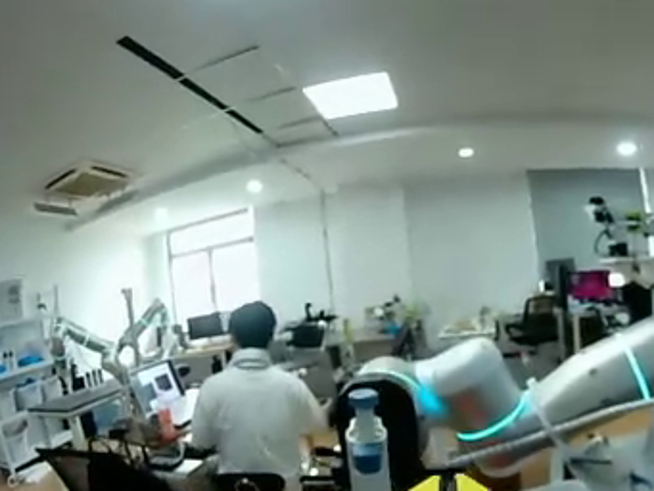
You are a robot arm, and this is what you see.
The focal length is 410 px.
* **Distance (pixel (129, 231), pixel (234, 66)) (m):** 4.09
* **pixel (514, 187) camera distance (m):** 4.73
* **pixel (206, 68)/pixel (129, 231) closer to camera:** pixel (206, 68)
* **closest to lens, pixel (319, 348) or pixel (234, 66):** pixel (234, 66)
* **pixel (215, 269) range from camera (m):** 5.76
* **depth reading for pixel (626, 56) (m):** 1.98
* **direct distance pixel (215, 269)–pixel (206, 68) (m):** 3.86
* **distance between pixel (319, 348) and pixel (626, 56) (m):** 2.98
